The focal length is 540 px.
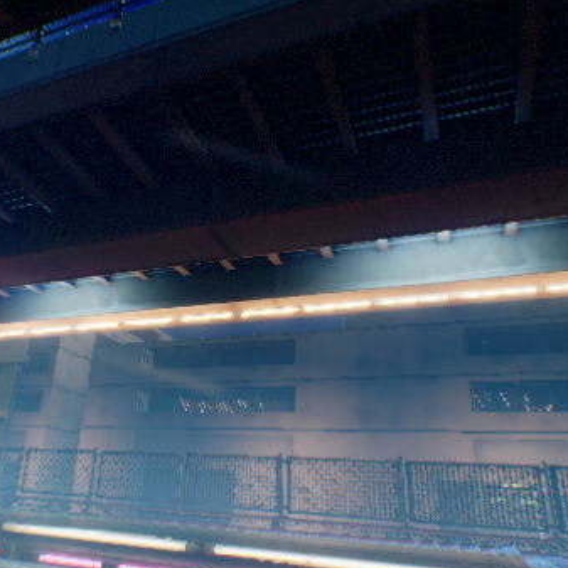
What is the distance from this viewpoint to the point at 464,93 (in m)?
12.0

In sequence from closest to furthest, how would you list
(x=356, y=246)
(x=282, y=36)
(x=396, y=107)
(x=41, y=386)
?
(x=282, y=36) < (x=396, y=107) < (x=356, y=246) < (x=41, y=386)

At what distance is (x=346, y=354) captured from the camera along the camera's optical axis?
3366 centimetres

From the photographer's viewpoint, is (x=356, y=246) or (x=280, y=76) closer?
(x=280, y=76)

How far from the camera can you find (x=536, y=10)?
32.4 ft

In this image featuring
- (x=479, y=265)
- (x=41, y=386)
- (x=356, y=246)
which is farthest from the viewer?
(x=41, y=386)

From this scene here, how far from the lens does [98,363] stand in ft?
127

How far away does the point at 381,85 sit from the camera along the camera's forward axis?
38.5 ft

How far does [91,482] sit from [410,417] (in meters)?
21.7

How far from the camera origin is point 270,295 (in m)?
18.5

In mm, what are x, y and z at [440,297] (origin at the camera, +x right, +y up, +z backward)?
(4748, -412, -17930)

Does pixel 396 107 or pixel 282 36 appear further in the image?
pixel 396 107

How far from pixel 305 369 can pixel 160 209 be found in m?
21.5

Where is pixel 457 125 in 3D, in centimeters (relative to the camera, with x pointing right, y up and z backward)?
(370, 350, -1263)

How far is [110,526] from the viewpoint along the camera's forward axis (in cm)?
506

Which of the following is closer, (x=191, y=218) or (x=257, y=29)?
(x=257, y=29)

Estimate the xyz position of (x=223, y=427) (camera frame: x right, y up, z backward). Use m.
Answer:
(-4.02, -9.08, -34.10)

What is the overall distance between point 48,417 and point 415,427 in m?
25.5

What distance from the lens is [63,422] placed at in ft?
129

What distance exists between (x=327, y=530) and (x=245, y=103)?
8942mm

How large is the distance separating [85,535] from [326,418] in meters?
28.6

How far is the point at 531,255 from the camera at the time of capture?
54.6ft

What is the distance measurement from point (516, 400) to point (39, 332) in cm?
2478
